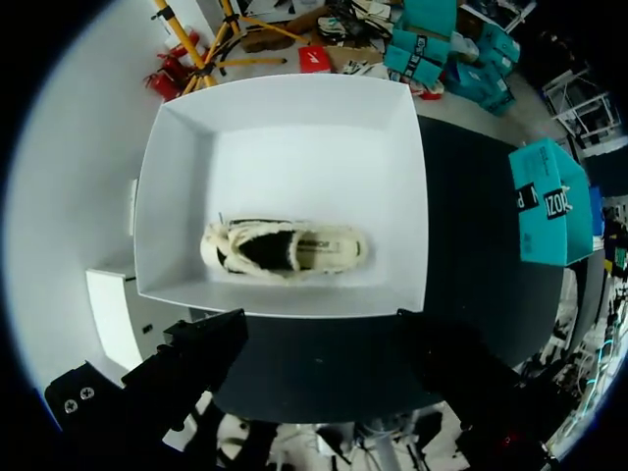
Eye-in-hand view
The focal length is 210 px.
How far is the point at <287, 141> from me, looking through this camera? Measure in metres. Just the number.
0.341
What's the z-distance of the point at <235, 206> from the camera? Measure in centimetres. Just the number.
34.1
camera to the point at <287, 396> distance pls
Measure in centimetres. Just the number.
34.6
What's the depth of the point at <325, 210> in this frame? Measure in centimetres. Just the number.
34.3
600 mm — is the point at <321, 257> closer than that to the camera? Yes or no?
Yes.
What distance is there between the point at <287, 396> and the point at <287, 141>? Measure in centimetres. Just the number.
51.0
